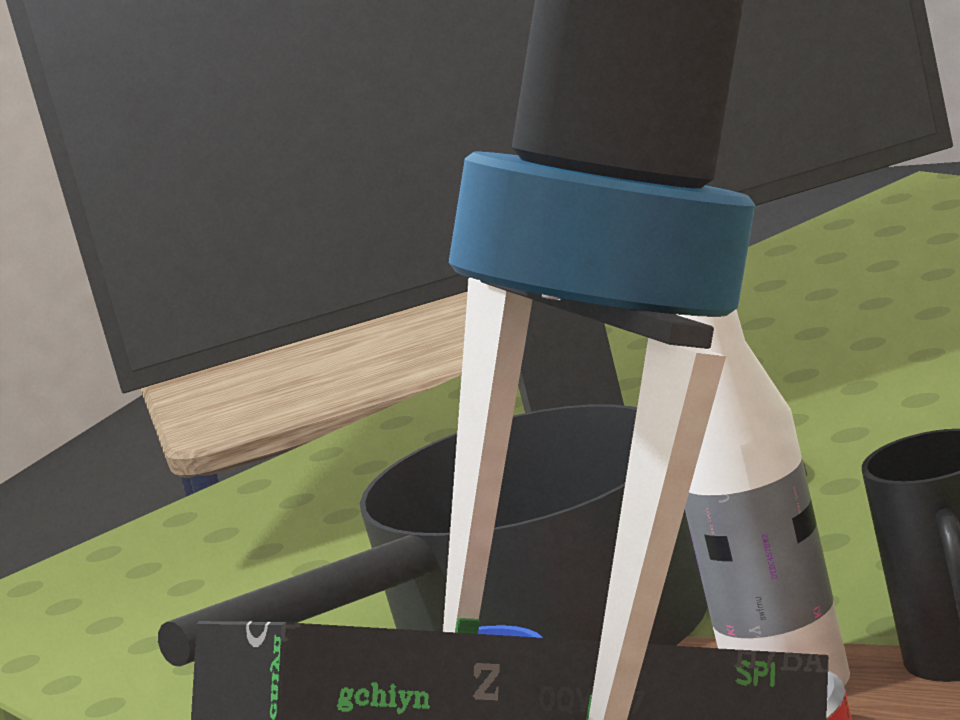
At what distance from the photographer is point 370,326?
329.0 cm

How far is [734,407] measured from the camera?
4.533 feet

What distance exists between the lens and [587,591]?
4.892 ft

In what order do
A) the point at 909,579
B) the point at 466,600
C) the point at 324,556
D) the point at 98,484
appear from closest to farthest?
the point at 466,600 → the point at 909,579 → the point at 324,556 → the point at 98,484

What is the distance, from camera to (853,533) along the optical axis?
1616 mm

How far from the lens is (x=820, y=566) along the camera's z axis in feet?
4.649

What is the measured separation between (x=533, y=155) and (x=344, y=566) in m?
0.705

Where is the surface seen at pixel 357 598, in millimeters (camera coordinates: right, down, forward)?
(-60, 118, 1459)

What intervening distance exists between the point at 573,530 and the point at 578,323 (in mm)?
277

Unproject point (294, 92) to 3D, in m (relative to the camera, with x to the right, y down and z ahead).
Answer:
(-0.104, -0.150, 1.656)

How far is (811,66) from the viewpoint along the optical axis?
1715 mm

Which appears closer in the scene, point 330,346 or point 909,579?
point 909,579

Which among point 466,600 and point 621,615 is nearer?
point 621,615

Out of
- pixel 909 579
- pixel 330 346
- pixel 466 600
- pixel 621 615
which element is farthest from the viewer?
pixel 330 346

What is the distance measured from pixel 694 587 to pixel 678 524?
2.639ft

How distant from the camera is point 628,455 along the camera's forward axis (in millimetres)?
1615

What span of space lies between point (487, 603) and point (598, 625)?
5.8 centimetres

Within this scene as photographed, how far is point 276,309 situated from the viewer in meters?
1.685

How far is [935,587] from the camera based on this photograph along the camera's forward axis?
1.394 m

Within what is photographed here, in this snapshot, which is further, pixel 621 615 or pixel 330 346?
pixel 330 346

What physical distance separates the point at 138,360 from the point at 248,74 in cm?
17.4

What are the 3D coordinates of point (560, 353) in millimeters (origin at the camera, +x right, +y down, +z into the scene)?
(47, -4, 1738)

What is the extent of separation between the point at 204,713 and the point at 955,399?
1.049 metres
